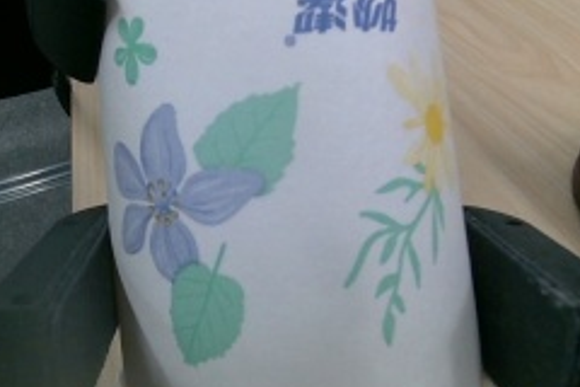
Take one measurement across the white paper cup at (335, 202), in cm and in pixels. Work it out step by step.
Physical span ~ 4.5 cm
Edges: (109, 214), (459, 196)
Span in pixels = sqrt((459 - 109)**2 + (214 - 196)**2) = 350 px
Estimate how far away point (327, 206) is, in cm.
5.7
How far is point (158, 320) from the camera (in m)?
0.064
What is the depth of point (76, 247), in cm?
7.5
